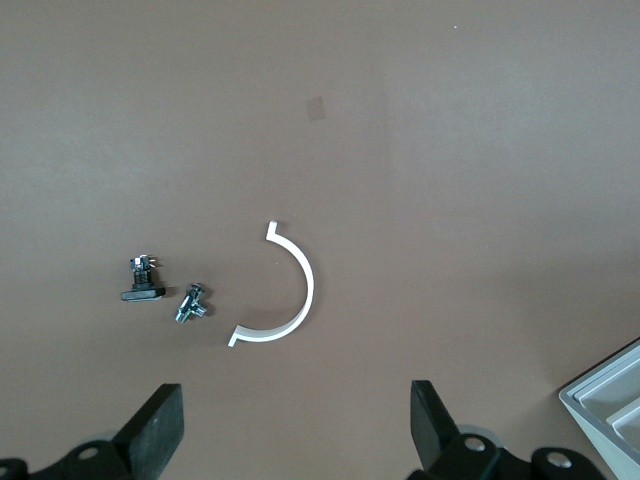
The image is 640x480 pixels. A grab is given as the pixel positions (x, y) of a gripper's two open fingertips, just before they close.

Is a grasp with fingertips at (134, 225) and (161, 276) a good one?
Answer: No

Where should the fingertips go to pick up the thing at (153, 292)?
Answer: [[133, 252], [156, 301]]

